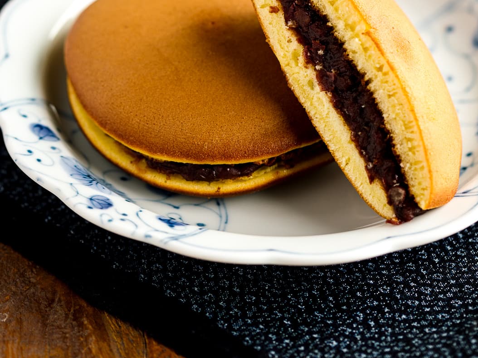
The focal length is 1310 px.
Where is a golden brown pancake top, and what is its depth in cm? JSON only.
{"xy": [184, 70], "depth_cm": 38.3}
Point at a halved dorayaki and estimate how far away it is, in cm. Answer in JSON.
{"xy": [356, 71], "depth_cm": 36.8}
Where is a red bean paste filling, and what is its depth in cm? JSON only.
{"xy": [342, 88], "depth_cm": 37.0}
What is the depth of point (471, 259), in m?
0.375
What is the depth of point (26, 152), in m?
0.369
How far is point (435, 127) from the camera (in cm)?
36.2
